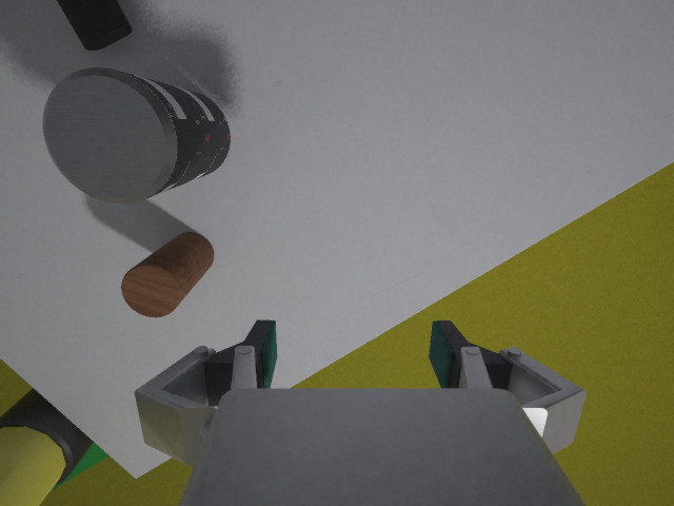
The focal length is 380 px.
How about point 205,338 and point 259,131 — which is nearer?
point 259,131

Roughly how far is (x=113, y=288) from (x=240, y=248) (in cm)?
12.4

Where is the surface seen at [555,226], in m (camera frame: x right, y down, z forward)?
(0.194, -0.024, 0.336)

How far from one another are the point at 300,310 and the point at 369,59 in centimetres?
22.0

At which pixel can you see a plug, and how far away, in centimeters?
[96,21], 26.1 centimeters

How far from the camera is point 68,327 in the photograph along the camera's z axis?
355 mm

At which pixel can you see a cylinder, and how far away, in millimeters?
(167, 275), 252 millimeters

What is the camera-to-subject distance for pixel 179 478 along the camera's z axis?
158.9cm

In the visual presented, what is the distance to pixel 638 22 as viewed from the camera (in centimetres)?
28.7

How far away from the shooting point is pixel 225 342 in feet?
1.193

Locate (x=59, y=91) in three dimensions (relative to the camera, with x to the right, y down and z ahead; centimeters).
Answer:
(-13.2, -7.7, 18.1)

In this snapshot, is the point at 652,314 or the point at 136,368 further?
the point at 652,314

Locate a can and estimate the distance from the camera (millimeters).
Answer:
(132, 134), 188 millimeters

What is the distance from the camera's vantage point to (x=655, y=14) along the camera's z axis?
285mm

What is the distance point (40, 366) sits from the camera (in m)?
0.367

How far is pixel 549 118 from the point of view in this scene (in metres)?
0.307

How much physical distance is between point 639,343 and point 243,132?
67.94 inches

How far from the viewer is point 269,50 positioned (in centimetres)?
28.6

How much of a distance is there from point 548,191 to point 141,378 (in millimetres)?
417

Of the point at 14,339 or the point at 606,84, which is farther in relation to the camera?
the point at 14,339
